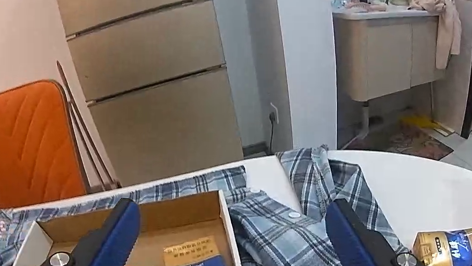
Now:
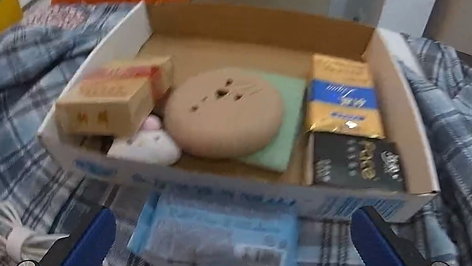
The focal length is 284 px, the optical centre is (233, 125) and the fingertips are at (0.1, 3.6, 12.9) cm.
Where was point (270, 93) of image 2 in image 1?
out of view
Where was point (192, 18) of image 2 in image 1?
[79, 225]
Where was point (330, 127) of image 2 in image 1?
out of view
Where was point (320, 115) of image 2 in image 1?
out of view
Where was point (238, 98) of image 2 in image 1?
out of view
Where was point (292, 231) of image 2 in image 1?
out of view
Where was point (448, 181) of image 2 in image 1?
out of view
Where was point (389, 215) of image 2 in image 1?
out of view
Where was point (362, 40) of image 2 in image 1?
[212, 206]
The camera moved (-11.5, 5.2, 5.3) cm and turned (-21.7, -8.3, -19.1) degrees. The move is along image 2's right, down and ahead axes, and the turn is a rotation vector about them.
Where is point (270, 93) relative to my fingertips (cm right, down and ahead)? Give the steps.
In image 1: out of view, so can't triangulate
Estimated depth ≈ 19.5 cm
Right of the camera = (x - centre x) * depth / focal length = (270 - 233) * 19.5 / 284 = 2.5 cm
Down from the camera = (y - centre y) * depth / focal length = (93 - 125) * 19.5 / 284 = -2.2 cm
From the fingertips = (right, down, depth) - fingertips = (2.5, -2.2, 19.5) - (0.1, 3.6, 12.9) = (2.4, -5.8, 6.6) cm
Is that point where the fingertips would close? no
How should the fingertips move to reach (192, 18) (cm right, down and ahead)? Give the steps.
In image 1: (79, 225)
Lens distortion: too large to triangulate
Estimated depth ≈ 27.1 cm
Right of the camera ≈ -4.1 cm
Down from the camera ≈ -10.8 cm
From the fingertips = (right, down, depth) - fingertips = (-4.1, -10.8, 27.1) - (0.1, 3.6, 12.9) = (-4.2, -14.4, 14.2) cm
Is that point where the fingertips would close? no
